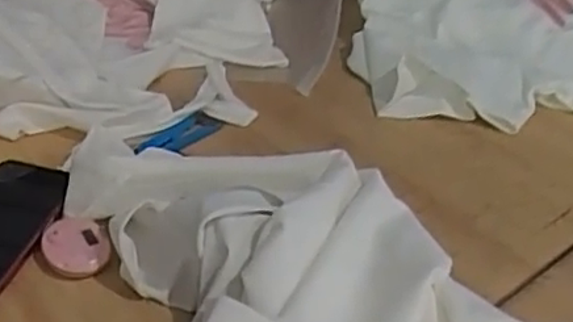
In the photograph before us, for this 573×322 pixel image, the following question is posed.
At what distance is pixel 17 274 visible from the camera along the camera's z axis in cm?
53.8

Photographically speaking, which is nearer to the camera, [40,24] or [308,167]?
[308,167]

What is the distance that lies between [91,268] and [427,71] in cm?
40.2

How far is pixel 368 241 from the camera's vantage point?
533mm

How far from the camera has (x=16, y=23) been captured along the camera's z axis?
0.721m

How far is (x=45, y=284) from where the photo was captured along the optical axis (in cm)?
53.8

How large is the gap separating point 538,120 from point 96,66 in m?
0.442

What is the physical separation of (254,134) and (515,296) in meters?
0.279

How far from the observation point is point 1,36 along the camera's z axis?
0.695 meters

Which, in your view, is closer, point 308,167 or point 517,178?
point 308,167

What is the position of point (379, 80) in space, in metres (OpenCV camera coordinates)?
(0.095, -0.084, 0.799)

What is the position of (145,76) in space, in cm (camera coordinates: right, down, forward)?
(-15.1, -9.0, 78.7)

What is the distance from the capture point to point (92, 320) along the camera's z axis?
0.516m

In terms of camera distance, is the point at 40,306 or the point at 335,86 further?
the point at 335,86

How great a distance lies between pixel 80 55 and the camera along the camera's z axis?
727 millimetres

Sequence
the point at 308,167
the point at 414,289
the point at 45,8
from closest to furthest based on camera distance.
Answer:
the point at 414,289 → the point at 308,167 → the point at 45,8

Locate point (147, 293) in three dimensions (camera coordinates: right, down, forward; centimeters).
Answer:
(-10.2, 9.8, 53.8)

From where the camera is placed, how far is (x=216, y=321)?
0.460 meters

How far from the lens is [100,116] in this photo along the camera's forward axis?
672 mm

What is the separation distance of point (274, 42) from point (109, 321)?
1.361 feet

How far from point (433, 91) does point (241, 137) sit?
0.201 metres

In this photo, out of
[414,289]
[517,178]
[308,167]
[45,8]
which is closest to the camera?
[414,289]

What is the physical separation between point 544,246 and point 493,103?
7.22 inches
